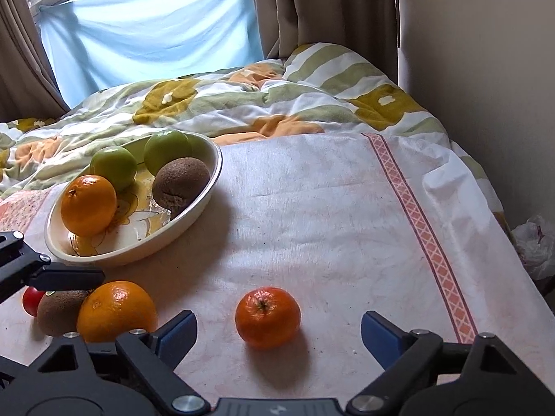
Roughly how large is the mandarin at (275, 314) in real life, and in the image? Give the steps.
Real span: about 3.9 cm
Edges: (236, 328), (299, 307)
Span in the image = sqrt((299 - 236)^2 + (328 - 307)^2) = 66 px
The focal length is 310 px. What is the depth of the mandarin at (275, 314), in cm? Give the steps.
Depth = focal length * real span / span in the image = 310 * 3.9 / 66 = 18.3 cm
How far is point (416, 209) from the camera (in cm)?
25.2
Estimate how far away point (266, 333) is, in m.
0.170
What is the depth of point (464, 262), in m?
0.204
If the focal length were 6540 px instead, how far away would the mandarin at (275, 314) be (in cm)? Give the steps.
Depth = focal length * real span / span in the image = 6540 * 3.9 / 66 = 386.5 cm
